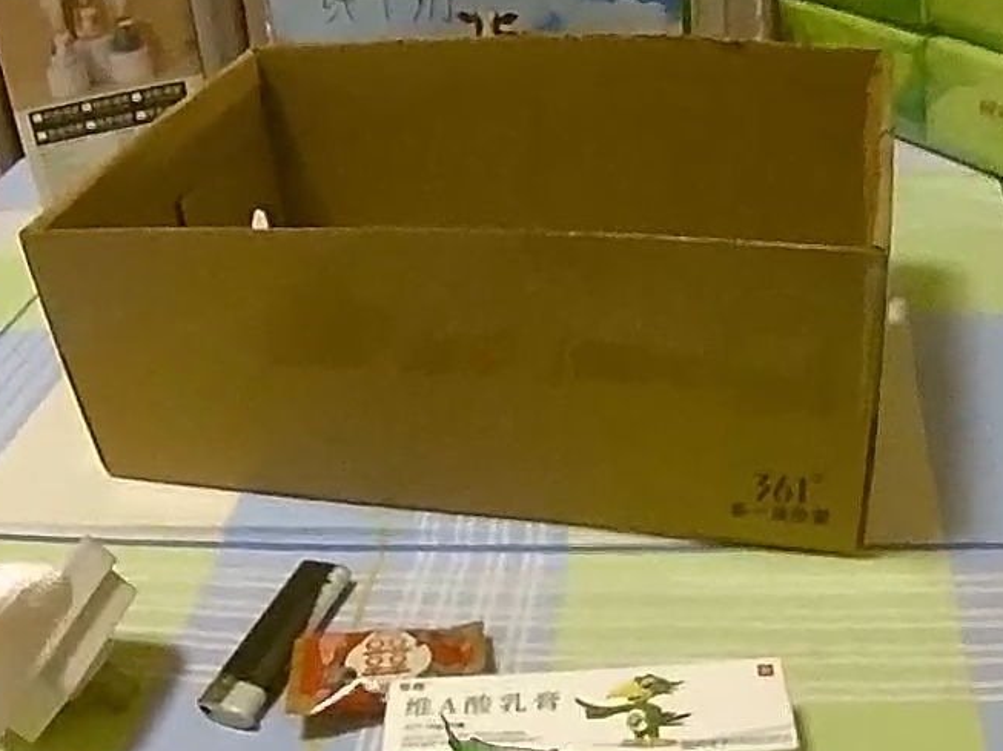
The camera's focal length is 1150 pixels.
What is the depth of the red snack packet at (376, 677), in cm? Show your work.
True span ≈ 6.9 cm
Opposite edges: (290, 682), (487, 671)
Apparent span = √((487 - 290)² + (682 - 671)²) = 197 px
Distance from the camera = focal length · true span / apparent span = 1150 · 6.9 / 197 = 40.3 cm
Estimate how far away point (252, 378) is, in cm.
44.0
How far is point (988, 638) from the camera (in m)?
0.395
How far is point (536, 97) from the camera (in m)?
0.552
